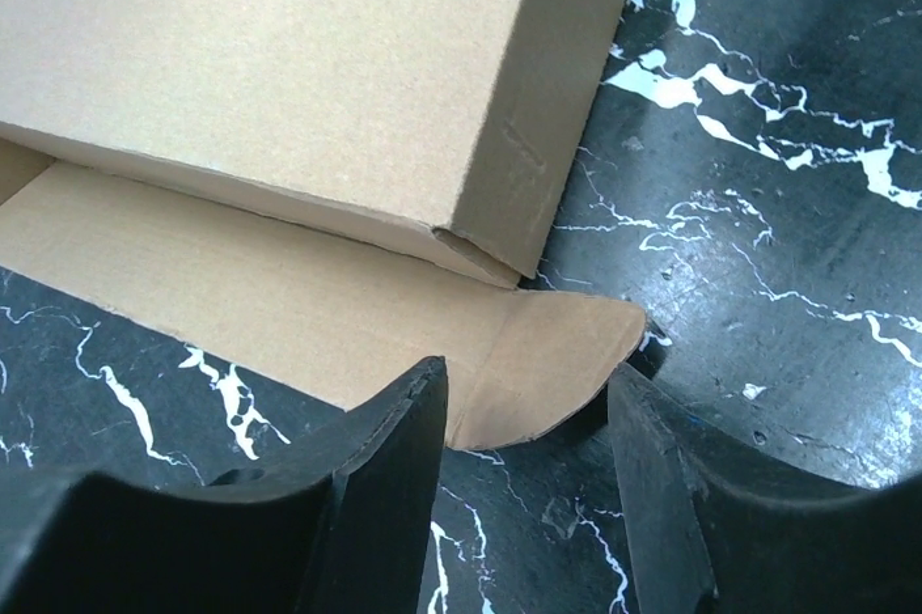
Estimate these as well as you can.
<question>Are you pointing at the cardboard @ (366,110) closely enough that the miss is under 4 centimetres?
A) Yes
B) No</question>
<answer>B</answer>
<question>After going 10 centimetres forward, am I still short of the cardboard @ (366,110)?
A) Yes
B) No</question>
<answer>B</answer>
